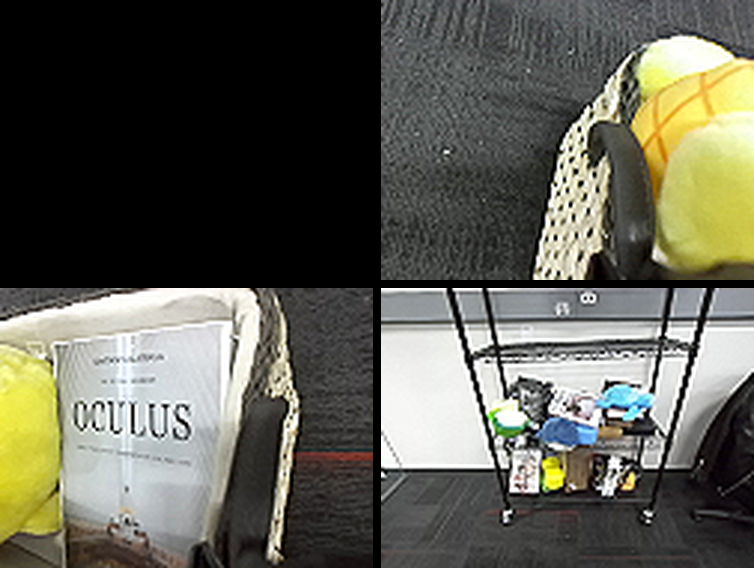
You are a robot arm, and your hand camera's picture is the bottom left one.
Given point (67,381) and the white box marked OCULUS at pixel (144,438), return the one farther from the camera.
Point (67,381)

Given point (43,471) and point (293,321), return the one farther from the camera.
Point (293,321)

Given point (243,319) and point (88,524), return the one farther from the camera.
Point (88,524)

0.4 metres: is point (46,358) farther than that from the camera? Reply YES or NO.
NO

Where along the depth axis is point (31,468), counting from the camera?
0.228 metres

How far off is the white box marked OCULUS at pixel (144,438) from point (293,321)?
0.238 metres

